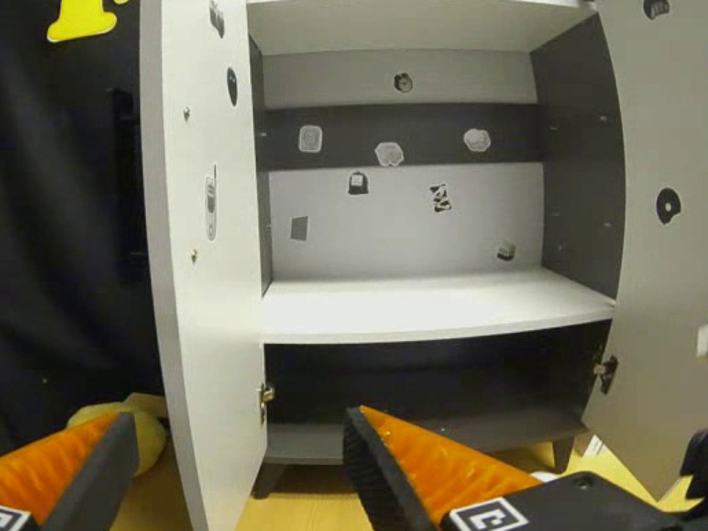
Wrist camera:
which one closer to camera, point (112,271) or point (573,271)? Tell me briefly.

For point (112,271) versus point (573,271), closer to the camera is point (573,271).

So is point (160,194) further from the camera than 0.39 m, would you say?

no

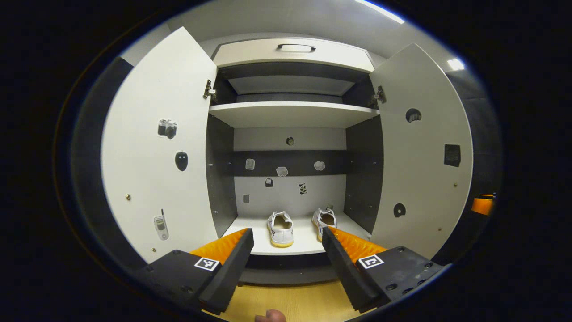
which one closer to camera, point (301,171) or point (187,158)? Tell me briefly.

For point (301,171) versus point (187,158), closer to the camera is point (187,158).

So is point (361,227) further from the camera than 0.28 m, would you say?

yes

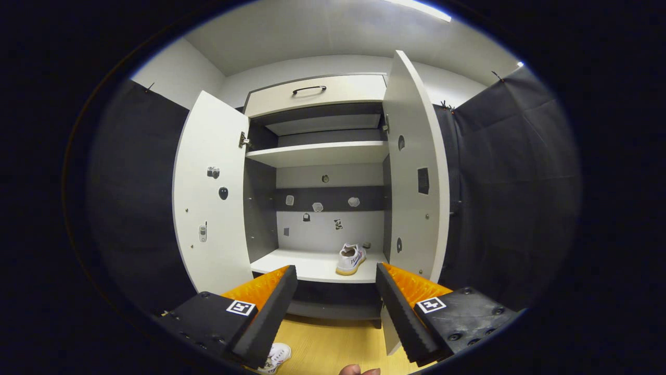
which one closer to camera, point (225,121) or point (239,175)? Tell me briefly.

For point (225,121) versus point (239,175), closer to the camera is point (225,121).

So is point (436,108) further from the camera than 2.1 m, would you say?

no

